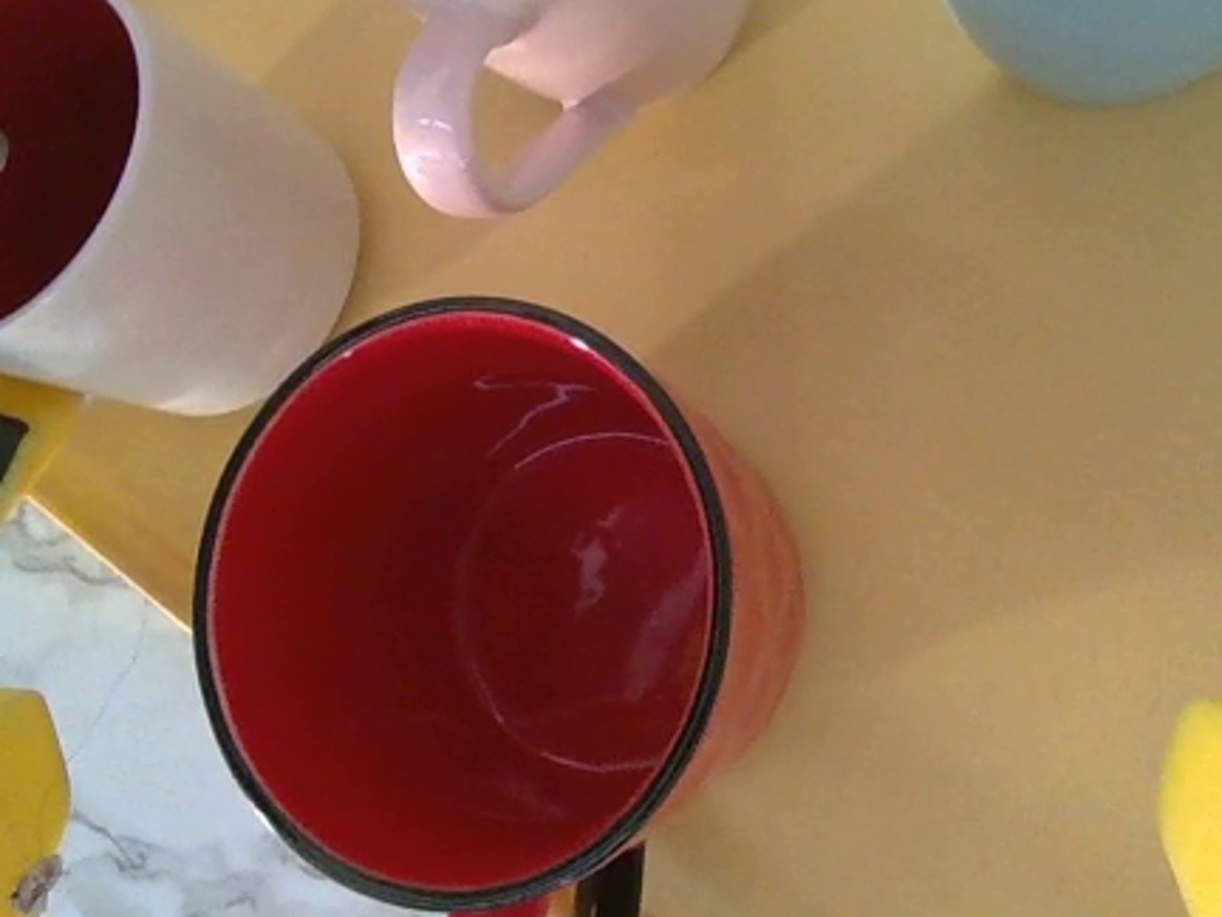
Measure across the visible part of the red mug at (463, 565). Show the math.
True size ≈ 8.7 cm
Edges: (463, 301), (463, 909)
Size in pixels = 909 - 301 = 608 px
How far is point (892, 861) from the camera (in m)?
0.213
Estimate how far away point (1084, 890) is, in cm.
20.1
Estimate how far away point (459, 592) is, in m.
0.245
